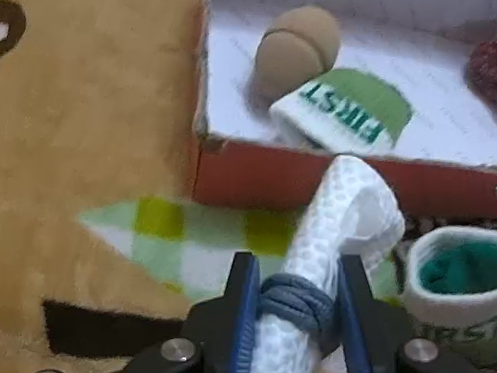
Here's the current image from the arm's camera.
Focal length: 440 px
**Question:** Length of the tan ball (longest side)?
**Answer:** Maybe 5.3 centimeters.

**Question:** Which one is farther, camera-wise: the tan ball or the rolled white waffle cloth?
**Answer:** The tan ball, it's more distant.

